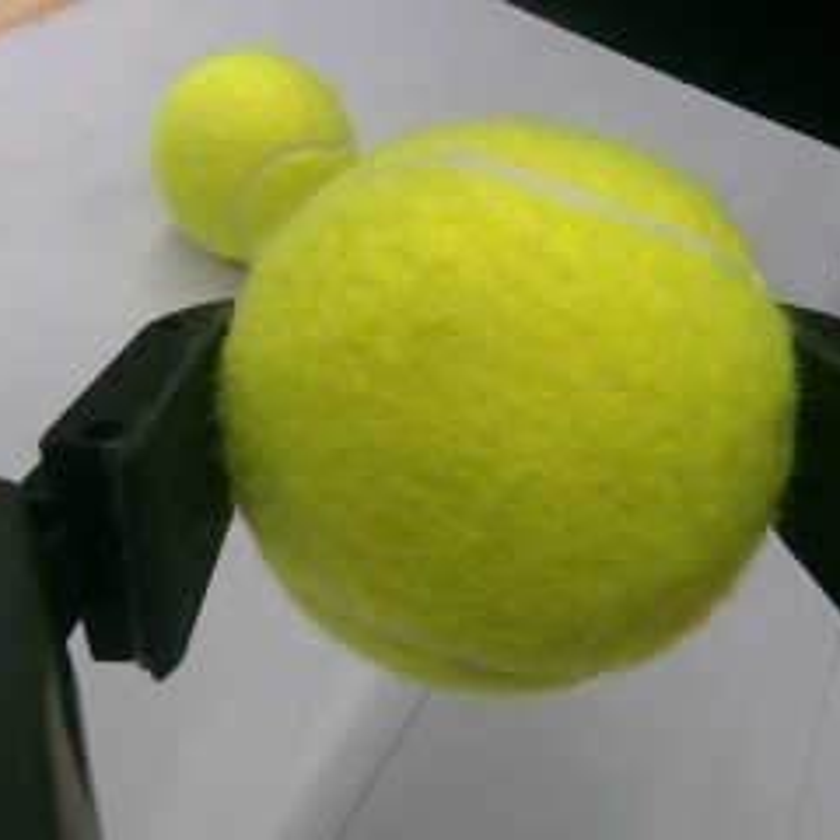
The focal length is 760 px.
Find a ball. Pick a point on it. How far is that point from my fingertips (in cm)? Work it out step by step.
Where the fingertips would meet: at (477, 387), depth ≈ 10.8 cm
Ball: at (509, 393), depth ≈ 7.3 cm
Forward = object depth - fingertip depth = 7.3 - 10.8 = -3.5 cm
Right of the fingertips ≈ 0.2 cm
Down from the fingertips ≈ 0.2 cm
Straight-line distance = √(forward² + right² + down²) = √((-3.5)² + 0.2² + 0.2²) = 3.5 cm
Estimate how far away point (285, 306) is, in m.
0.083
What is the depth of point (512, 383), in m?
0.073
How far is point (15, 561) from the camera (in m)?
0.065
